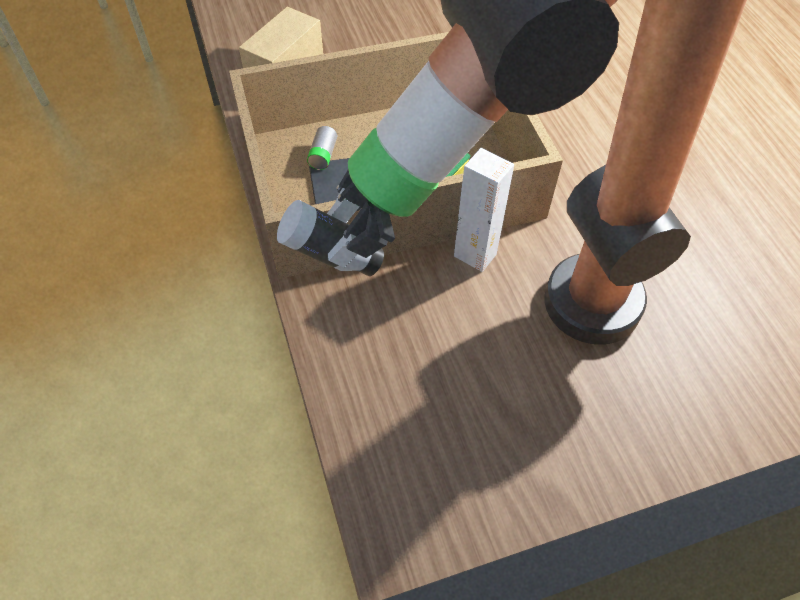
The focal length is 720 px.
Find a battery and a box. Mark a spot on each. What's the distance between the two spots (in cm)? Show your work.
Battery: at (322, 148), depth ≈ 107.1 cm
Box: at (482, 208), depth ≈ 90.0 cm
Offset in the image plane ≈ 24.6 cm
Depth offset = 107.1 − 90.0 = 17.1 cm
Straight-line distance = √(offset in the image plane² + depth offset²) = √(24.6² + 17.1²) = 30.0 cm
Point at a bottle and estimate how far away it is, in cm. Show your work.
Position in the image: (320, 237)
Edges: (322, 261), (340, 221)
Size in the image = √((340 − 322)² + (261 − 221)²) = 44 px
Actual size ≈ 4.0 cm
Distance = focal length × actual size ÷ size in the image = 720 × 4.0 ÷ 44 = 65.5 cm
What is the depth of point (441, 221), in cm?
98.9
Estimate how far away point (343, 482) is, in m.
0.833
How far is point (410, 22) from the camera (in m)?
1.309
